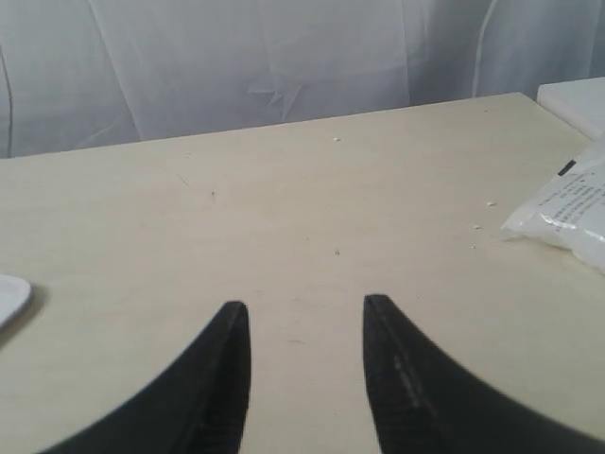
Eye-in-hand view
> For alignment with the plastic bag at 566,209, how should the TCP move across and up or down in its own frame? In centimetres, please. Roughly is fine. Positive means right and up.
21, -6
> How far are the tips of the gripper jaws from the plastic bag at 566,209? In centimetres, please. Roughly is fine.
33
